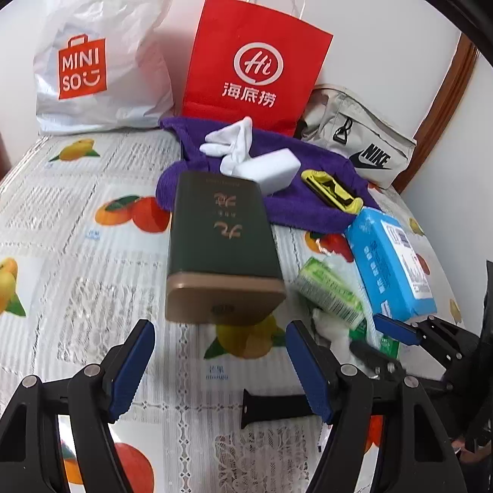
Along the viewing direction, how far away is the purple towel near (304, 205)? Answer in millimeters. about 257 millimeters
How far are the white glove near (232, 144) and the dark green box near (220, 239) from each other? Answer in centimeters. about 20.6 centimeters
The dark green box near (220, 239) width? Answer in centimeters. about 7.7 centimeters
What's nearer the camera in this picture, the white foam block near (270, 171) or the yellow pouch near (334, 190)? the white foam block
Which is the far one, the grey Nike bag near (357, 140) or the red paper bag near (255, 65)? the grey Nike bag
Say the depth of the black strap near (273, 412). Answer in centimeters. about 15.6 centimeters
